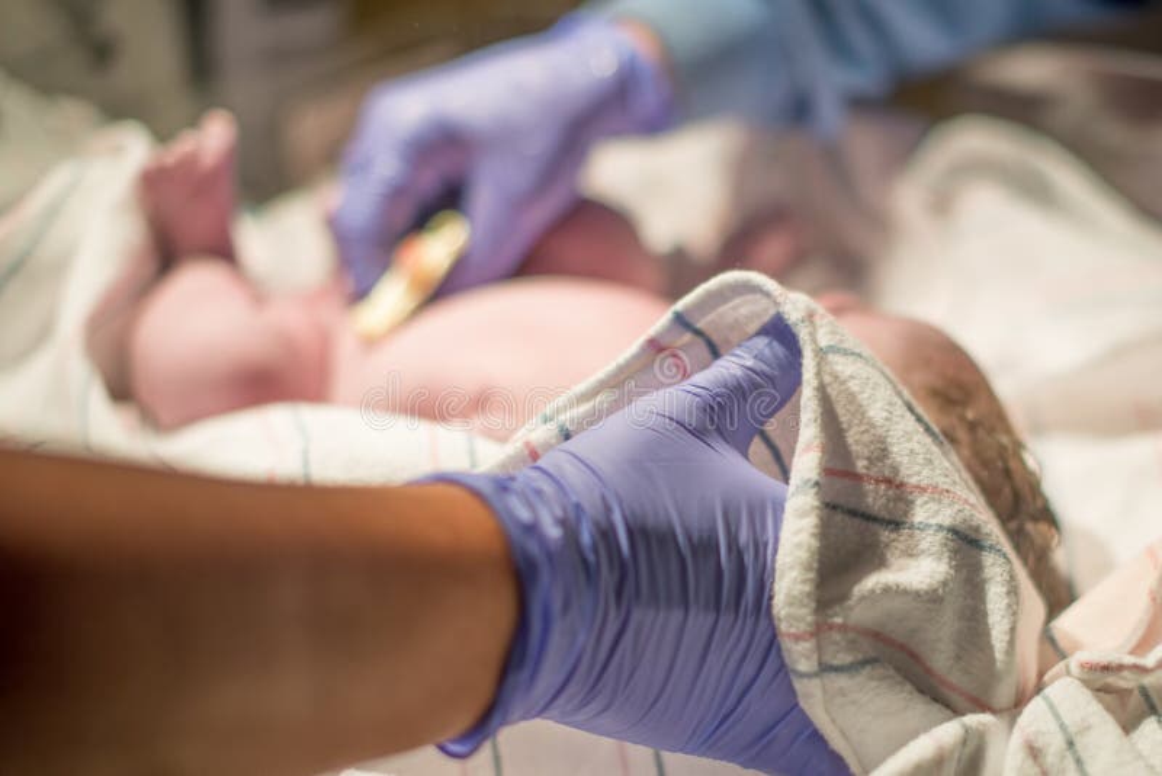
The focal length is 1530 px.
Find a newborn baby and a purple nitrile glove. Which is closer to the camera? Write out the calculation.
Newborn baby: at (485, 337), depth ≈ 56.6 cm
Purple nitrile glove: at (491, 146), depth ≈ 66.5 cm
Depths: 56.6 < 66.5
Closer to the camera: newborn baby
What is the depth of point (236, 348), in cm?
59.6
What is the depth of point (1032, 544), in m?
0.47
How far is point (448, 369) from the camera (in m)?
0.55
